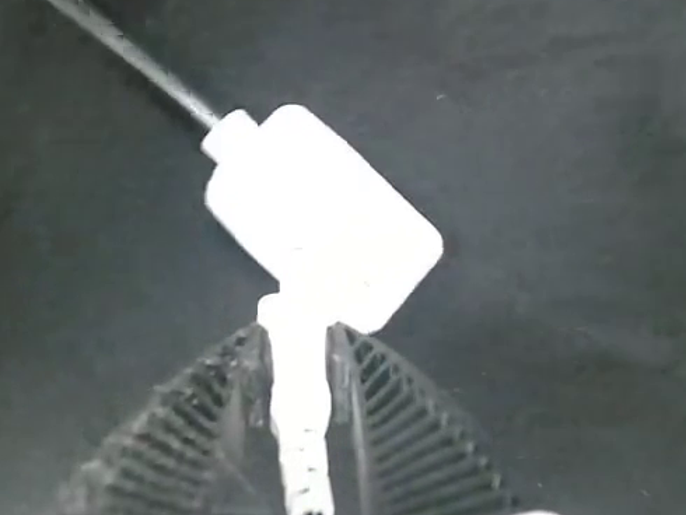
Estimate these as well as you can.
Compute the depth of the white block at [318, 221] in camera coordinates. around 5.6 inches
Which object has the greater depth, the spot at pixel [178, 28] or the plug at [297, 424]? the spot at pixel [178, 28]
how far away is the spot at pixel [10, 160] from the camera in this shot around 5.8 inches
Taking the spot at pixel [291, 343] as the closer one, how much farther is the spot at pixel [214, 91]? around 0.9 inches
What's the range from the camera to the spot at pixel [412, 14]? around 5.9 inches
